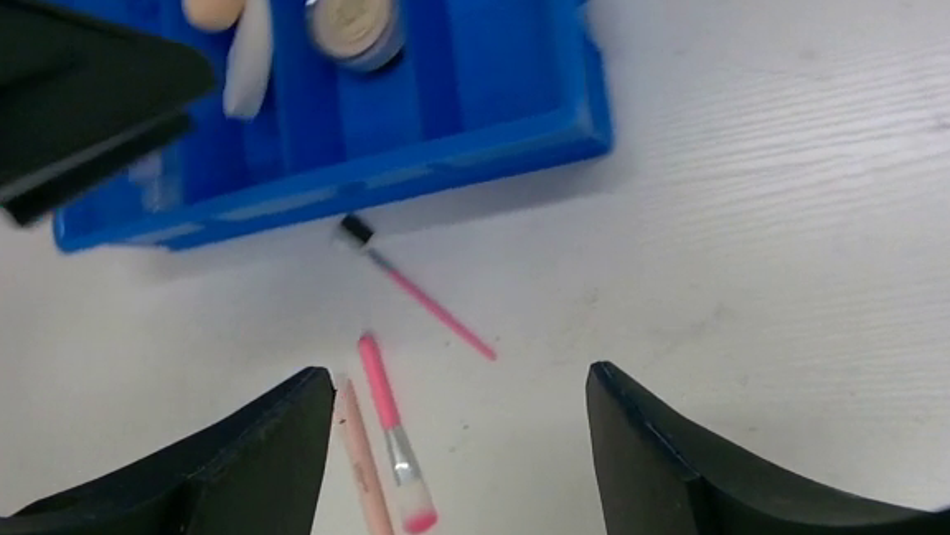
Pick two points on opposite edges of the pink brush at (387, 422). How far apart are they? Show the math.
True size ≈ 12.3 cm
Edges: (360, 339), (423, 530)
Size in the image = √((423 − 360)² + (530 − 339)²) = 201 px
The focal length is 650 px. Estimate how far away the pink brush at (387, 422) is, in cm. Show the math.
Depth = focal length × true size / size in the image = 650 × 12.3 / 201 = 39.8 cm
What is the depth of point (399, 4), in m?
0.333
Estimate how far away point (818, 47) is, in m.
0.304
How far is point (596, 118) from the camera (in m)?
0.317
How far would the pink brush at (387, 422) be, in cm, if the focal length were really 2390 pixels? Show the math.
Depth = focal length × true size / size in the image = 2390 × 12.3 / 201 = 146.3 cm
